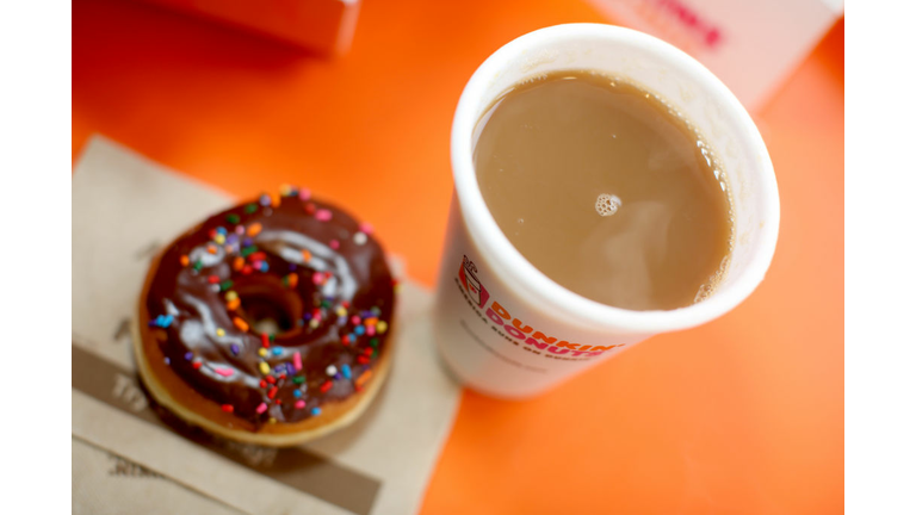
### What's the camera depth reading for the cup rim at (539, 279)? Use cm. Digits only.
18.9

### Distance of the white paper coffee cup at (531, 306) from the lens? Use cm. Digits only.
20.1

### How far from the camera would you say the spot at pixel (554, 159) is? Use cm. Digits only.
22.5

